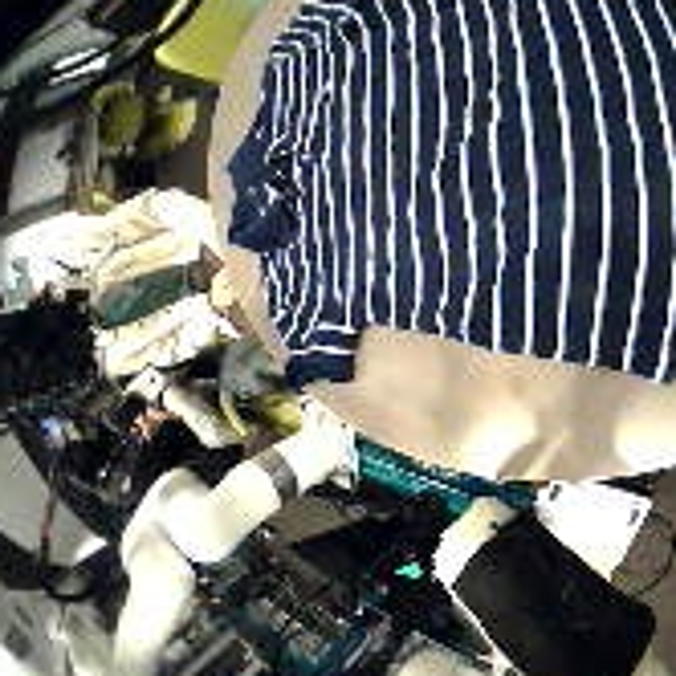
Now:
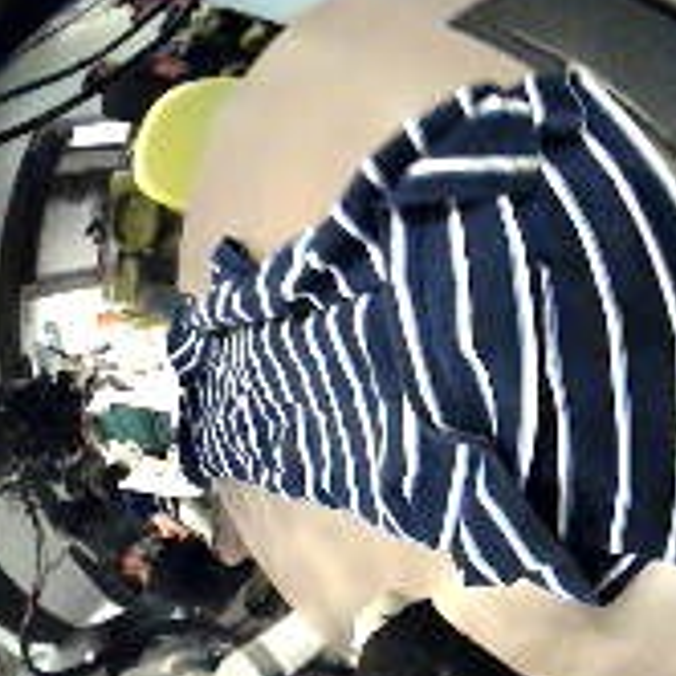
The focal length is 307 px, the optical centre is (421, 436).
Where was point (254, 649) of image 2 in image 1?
[270, 457]
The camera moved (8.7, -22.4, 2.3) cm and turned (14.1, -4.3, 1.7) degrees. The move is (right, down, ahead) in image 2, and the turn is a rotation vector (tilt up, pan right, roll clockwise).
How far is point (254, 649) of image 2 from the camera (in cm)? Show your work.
In image 1: (270, 457)
Lens distortion: too large to triangulate
Estimated depth: about 43.5 cm
